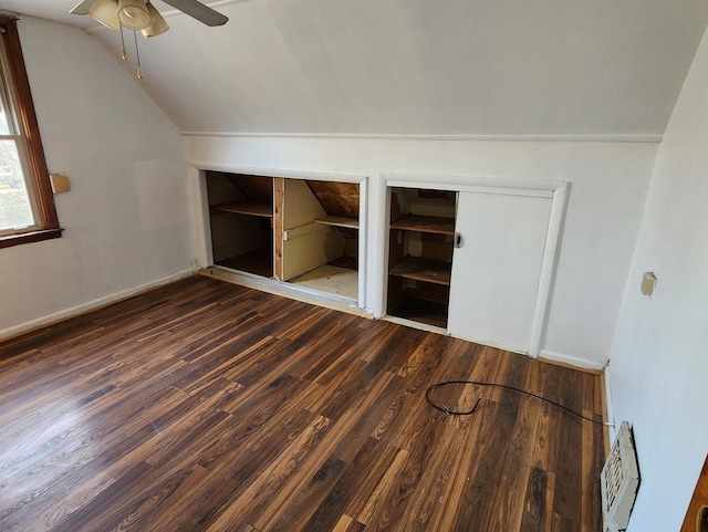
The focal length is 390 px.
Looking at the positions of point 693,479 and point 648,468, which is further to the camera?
point 648,468

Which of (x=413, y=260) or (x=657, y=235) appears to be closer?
(x=657, y=235)

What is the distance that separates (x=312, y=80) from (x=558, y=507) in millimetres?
2776

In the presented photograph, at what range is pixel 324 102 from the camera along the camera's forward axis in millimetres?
2840

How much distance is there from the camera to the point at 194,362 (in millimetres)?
2750

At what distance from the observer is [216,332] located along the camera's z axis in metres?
3.17

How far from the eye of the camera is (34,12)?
2.75m

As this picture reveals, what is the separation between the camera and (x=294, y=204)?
4.06 metres

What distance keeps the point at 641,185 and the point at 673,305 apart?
1109 mm

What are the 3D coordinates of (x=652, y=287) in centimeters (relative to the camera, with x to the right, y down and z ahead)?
(143, 10, 186)

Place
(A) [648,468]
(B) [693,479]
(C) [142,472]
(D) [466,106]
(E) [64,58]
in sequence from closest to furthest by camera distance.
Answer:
(B) [693,479] → (A) [648,468] → (C) [142,472] → (D) [466,106] → (E) [64,58]

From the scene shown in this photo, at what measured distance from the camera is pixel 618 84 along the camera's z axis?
2.01 metres

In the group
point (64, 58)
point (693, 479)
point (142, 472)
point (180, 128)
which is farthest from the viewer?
point (180, 128)

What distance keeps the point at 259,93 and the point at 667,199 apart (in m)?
2.70

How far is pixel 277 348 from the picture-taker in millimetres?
2938

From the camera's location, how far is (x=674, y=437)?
3.88 ft

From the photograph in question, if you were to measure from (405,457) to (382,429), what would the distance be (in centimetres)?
22

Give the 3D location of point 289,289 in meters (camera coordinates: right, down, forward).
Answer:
(-0.66, 0.24, 3.97)

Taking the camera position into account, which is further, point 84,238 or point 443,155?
point 84,238

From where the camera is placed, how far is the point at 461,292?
3029 millimetres

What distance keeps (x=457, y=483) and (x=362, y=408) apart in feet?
2.20

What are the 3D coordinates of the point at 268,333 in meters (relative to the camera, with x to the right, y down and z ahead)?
(-0.70, 0.55, 3.17)

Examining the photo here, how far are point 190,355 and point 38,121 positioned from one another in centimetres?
215
